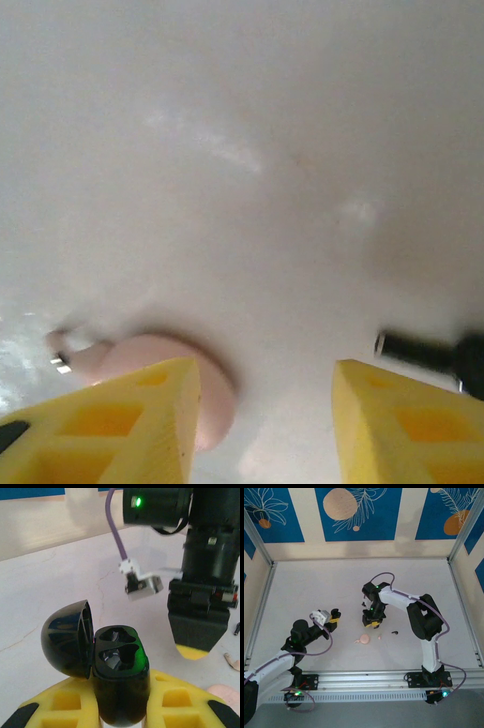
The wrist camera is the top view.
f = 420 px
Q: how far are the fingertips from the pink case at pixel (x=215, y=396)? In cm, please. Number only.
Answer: 4.9
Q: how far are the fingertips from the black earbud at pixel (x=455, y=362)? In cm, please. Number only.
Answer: 4.9
